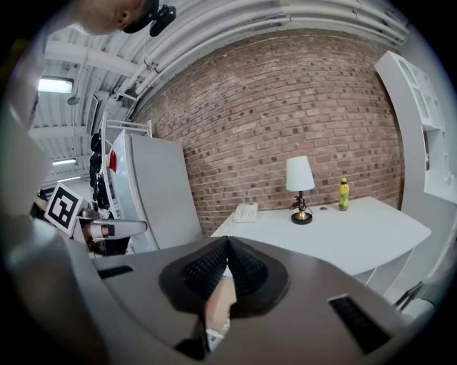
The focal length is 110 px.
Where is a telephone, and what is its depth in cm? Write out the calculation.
Pixel: (246, 212)
Edges: (235, 213), (256, 213)
Apparent size = 256 − 235 = 21 px
Actual size ≈ 15.8 cm
Depth = focal length × actual size / apparent size = 110 × 15.8 / 21 = 82.8 cm
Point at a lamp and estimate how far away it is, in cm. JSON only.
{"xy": [300, 180], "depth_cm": 49.5}
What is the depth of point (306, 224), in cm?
52.4
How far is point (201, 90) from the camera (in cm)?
88.2
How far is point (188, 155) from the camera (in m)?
1.05
